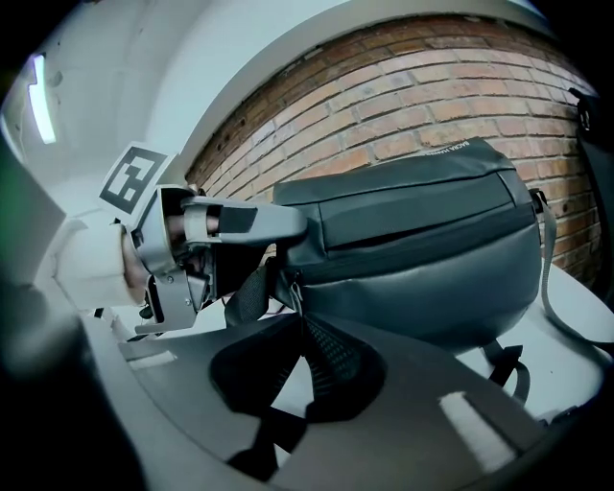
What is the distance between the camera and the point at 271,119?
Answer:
40.2 centimeters
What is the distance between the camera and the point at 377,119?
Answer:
27.3 centimeters
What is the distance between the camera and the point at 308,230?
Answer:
13.7 centimeters
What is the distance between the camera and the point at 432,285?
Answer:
10.2 centimeters
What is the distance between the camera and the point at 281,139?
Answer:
41.1 centimeters
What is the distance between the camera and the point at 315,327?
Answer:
9.1 centimeters
